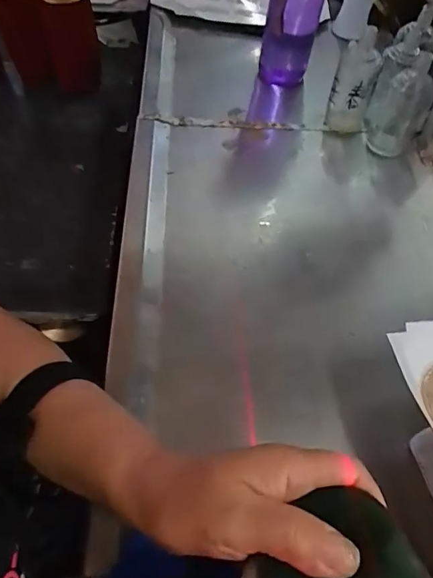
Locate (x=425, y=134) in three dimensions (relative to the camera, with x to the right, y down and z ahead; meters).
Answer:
(0.276, -0.204, 0.579)

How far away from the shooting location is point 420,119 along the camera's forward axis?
0.56 meters

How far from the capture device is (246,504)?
0.711 ft

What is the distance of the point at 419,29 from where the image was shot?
0.54 m

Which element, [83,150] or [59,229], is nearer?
[59,229]

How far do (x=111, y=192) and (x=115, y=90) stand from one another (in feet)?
0.92

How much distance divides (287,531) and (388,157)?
495mm

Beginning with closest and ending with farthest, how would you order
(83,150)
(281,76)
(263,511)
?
(263,511)
(281,76)
(83,150)

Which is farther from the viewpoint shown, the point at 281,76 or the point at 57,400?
the point at 281,76

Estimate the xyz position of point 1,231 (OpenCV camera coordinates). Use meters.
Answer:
(-0.309, -0.084, 0.632)

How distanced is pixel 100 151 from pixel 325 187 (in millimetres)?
392

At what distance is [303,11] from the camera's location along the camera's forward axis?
570mm

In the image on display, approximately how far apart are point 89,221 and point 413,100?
1.521 ft

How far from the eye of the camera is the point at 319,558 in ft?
0.69

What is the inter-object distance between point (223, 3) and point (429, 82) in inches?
14.88

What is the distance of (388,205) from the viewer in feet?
1.75

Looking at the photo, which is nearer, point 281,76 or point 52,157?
point 281,76

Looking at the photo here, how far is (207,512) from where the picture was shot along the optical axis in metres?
0.22

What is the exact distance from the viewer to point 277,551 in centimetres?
21.3

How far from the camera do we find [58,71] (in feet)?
2.70

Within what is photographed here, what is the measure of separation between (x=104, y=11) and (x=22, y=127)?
0.61 meters

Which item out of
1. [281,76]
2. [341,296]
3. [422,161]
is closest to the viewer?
[341,296]

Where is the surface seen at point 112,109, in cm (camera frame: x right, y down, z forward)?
(-18.6, -32.1, 78.0)
